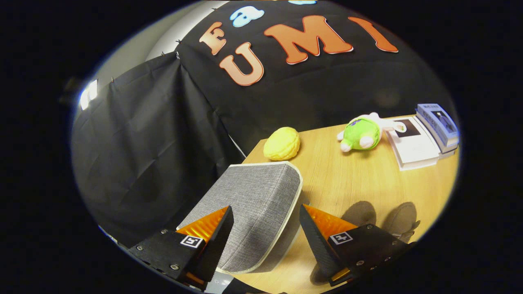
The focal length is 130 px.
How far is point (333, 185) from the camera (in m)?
0.349
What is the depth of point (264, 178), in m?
0.249
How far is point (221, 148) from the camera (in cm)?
99.0
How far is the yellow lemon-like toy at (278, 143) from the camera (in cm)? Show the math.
Actual span ≈ 14.9 cm
Edge pixels: (264, 143), (300, 143)
Span in pixels = 300 − 264 = 36 px
Depth = focal length × actual span ÷ span in pixels = 130 × 14.9 ÷ 36 = 53.8 cm
